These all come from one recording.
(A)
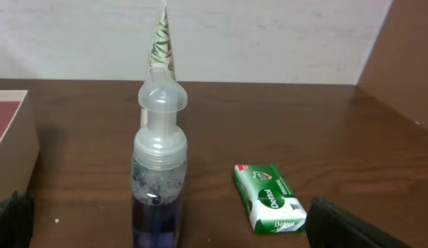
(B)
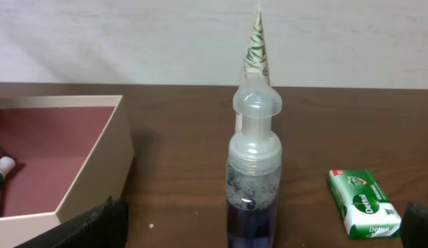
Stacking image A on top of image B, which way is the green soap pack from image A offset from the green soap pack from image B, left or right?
Left.
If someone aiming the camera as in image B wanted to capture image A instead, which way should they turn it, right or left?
Right.
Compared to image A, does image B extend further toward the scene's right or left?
Left.
